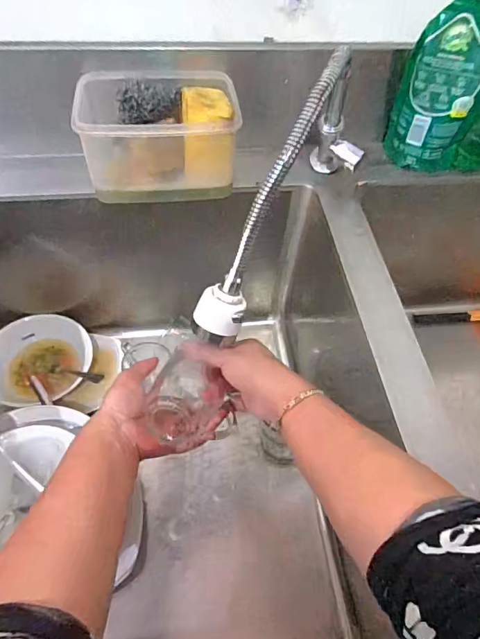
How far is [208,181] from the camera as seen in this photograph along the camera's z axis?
1.660ft

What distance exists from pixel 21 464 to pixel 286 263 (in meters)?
0.44

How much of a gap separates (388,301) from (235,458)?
13.23 inches

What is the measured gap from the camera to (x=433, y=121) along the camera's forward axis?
0.54 metres

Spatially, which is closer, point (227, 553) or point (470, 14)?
point (470, 14)

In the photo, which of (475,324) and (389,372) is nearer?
(389,372)

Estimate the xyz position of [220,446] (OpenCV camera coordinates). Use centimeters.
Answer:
(-2.8, 18.8, 65.3)

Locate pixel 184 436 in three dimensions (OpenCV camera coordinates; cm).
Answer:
(-5.8, 12.4, 46.5)

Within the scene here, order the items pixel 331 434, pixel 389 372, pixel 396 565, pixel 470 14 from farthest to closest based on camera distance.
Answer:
1. pixel 470 14
2. pixel 389 372
3. pixel 331 434
4. pixel 396 565

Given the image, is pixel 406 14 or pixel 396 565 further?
pixel 406 14

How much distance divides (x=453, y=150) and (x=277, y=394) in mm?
406

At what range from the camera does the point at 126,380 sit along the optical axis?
1.478ft

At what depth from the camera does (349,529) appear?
12.71 inches

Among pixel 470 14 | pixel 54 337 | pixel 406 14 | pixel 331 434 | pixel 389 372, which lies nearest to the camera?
pixel 331 434

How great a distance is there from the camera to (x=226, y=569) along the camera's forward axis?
22.62 inches

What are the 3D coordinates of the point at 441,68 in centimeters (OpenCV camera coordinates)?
(22.9, -28.5, 50.1)

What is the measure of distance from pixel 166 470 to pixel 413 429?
1.242 ft

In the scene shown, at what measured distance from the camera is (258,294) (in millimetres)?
751

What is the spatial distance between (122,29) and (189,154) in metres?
0.49

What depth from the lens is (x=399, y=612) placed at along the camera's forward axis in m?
0.28

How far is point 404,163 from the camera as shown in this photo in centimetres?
58.2

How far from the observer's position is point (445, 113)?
1.735 ft

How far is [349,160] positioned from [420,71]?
0.13 metres
